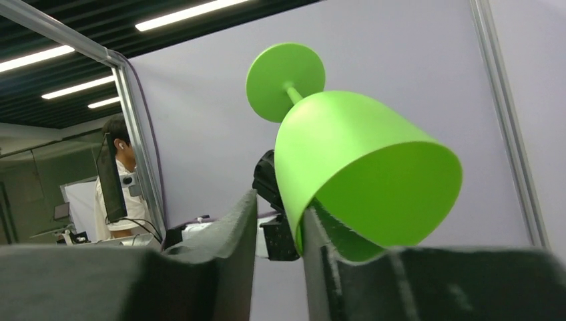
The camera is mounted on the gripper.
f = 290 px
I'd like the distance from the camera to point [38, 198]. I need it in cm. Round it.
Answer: I'd estimate 407 cm.
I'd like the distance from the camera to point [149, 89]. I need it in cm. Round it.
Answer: I'd estimate 84 cm.
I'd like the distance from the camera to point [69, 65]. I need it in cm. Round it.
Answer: I'd estimate 286 cm.
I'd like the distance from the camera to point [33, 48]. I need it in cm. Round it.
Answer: I'd estimate 244 cm.
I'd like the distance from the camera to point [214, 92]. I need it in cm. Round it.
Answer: I'd estimate 83 cm.
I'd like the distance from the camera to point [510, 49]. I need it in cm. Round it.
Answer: I'd estimate 73 cm.
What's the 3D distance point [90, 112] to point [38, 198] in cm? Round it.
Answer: I get 145 cm.
